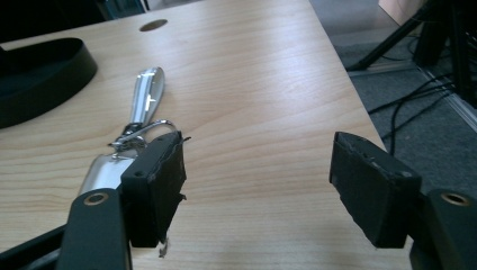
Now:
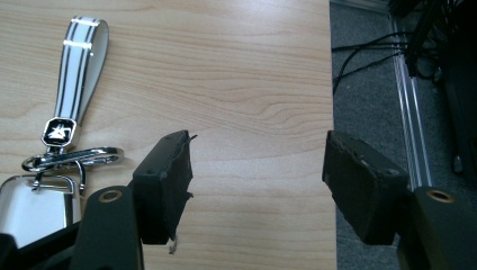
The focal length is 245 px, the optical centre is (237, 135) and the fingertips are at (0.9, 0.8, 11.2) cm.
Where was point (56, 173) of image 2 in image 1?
[130, 146]
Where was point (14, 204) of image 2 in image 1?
[100, 173]
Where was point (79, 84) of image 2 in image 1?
[146, 97]
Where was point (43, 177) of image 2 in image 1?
[120, 150]
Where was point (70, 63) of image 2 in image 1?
[141, 85]
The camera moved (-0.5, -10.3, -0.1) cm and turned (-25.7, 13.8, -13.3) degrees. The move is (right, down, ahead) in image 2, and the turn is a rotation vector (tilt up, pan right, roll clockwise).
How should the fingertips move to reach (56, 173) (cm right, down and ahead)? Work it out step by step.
In image 1: (130, 146)
Lens distortion: small
Corrected for the turn = (130, 146) rotated by (25.7, -13.8, 13.3) degrees = (45, -20)
Disparity in y = -20 - 173 = -193 px
Pixels from centre = -20 - 135 = -155 px
Depth = (focal length * move down - pixels from centre * move ahead) / disparity = (245 * (-10.3) - (-155) * (-0.1)) / (-193) = (-2523.5 - 15.5) / (-193) = -2539 / (-193) = 13.2 cm
Right of the camera = (x - centre x) * depth / focal length = (56 - 237) * 13.2 / 245 = -9.8 cm
Down from the camera = (y - centre y) * depth / focal length = (173 - 135) * 13.2 / 245 = 2.0 cm
From the fingertips = (right, down, depth) - fingertips = (-9.8, 2.0, 13.2) - (0.9, 0.8, 11.2) = (-10.7, 1.2, 2.0) cm
Between the fingers? no
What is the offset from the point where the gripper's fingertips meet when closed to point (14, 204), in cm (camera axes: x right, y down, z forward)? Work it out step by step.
In image 1: (100, 173)
Lens distortion: small
Corrected for the turn = (100, 173) rotated by (25.7, -13.8, 13.3) degrees = (2, 6)
Disparity in y = 6 - 204 = -198 px
Pixels from centre = 6 - 135 = -129 px
Depth = (focal length * move down - pixels from centre * move ahead) / disparity = (245 * (-10.3) - (-129) * (-0.1)) / (-198) = (-2523.5 - 12.9) / (-198) = -2536.4 / (-198) = 12.8 cm
Right of the camera = (x - centre x) * depth / focal length = (14 - 237) * 12.8 / 245 = -11.7 cm
Down from the camera = (y - centre y) * depth / focal length = (204 - 135) * 12.8 / 245 = 3.6 cm
From the fingertips = (right, down, depth) - fingertips = (-11.7, 3.6, 12.8) - (0.9, 0.8, 11.2) = (-12.6, 2.8, 1.6) cm
Between the fingers? no
